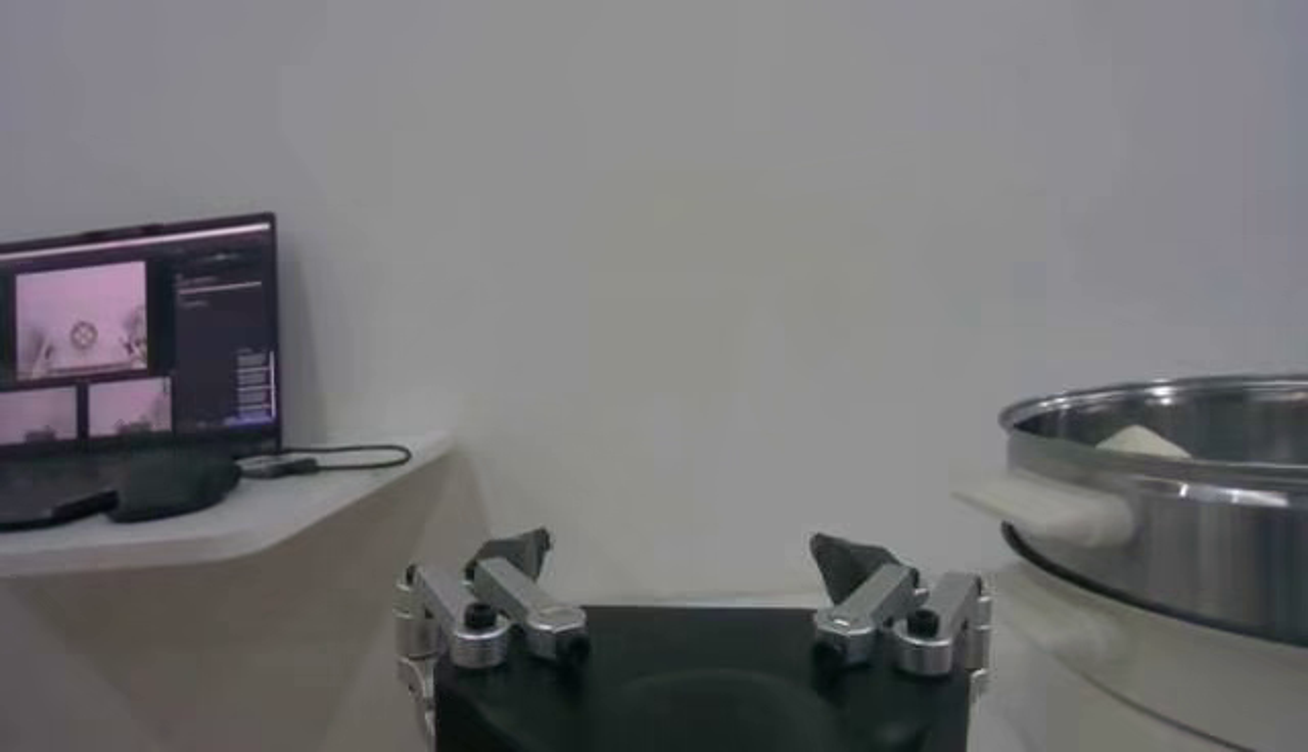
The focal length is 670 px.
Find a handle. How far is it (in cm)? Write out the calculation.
Position in the image: (1065, 513)
Edges: (956, 486), (1133, 530)
Apparent size = sqrt((1133 - 956)^2 + (530 - 486)^2) = 182 px
Real size ≈ 8.8 cm
Depth = focal length * real size / apparent size = 670 * 8.8 / 182 = 32.4 cm
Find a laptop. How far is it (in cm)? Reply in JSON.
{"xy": [137, 307], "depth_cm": 71.2}
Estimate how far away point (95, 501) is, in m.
0.470
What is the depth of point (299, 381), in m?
0.743
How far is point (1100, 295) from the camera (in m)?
0.654
